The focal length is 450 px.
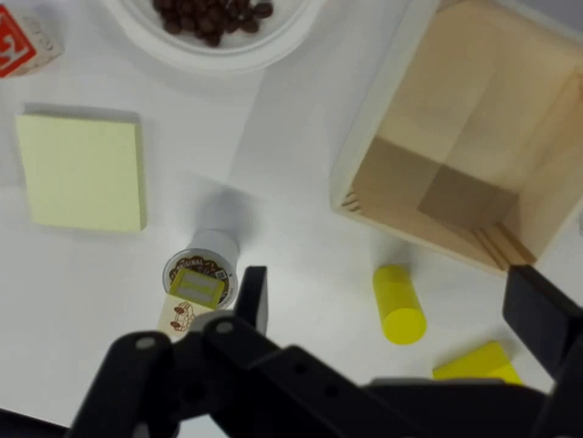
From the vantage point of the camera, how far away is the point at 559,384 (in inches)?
3.35

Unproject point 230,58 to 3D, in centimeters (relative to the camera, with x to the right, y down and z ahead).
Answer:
(-3.7, -9.6, 27.0)

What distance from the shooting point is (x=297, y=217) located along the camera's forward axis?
0.32m

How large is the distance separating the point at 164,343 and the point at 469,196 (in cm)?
25.9

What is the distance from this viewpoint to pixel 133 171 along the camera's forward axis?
30.5 centimetres

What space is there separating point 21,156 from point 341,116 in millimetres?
222

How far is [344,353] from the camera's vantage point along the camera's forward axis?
1.216ft

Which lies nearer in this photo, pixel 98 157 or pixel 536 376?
pixel 98 157

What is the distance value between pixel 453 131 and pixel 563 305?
0.626ft

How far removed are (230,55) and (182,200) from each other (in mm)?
107

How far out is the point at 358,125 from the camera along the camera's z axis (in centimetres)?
27.1

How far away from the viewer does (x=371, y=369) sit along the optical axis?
37.6cm

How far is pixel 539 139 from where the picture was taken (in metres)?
0.29

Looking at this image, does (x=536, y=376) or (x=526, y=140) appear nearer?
(x=526, y=140)

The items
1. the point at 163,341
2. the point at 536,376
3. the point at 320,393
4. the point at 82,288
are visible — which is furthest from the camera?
the point at 536,376

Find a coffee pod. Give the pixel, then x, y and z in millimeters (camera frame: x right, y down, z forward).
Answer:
(217, 246), at (-50, 19, 302)

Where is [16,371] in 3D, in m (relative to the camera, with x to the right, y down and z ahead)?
(-0.235, 0.131, 0.389)

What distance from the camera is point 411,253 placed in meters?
0.33

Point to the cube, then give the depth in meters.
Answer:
(195, 289), 0.269 meters
